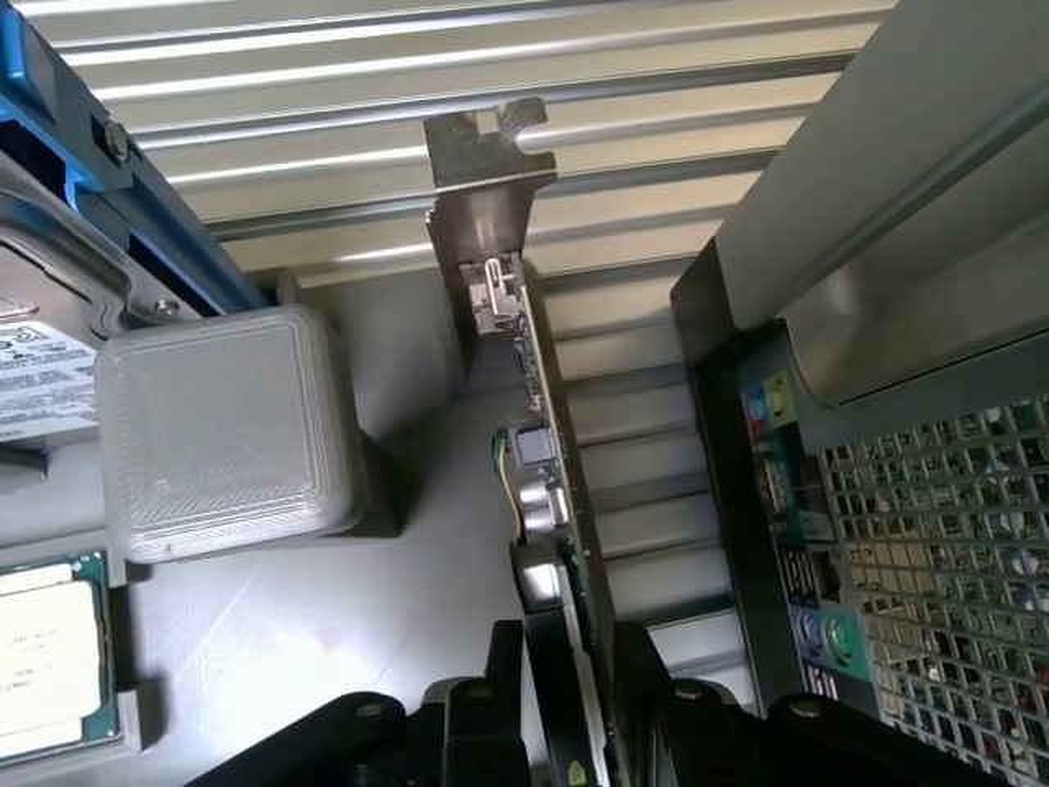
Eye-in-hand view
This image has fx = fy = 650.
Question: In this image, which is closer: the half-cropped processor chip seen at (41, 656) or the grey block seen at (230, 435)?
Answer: grey block

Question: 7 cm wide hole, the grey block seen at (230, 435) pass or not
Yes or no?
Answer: yes

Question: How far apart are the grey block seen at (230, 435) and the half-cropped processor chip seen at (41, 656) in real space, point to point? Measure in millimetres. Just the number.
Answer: 165

